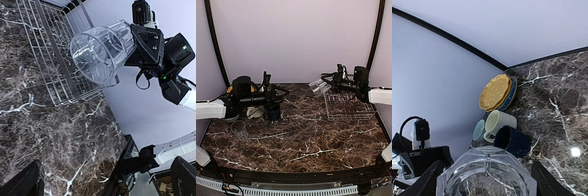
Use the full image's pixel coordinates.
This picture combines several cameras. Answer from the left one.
required lateral move for the tumbler located at (99, 57): Left.
the tumbler located at (99, 57) offset from the jaw tips along pointing direction: 0.159 m.
wrist cam up-down from the tool axis to the tumbler located at (99, 57): 0.025 m up.
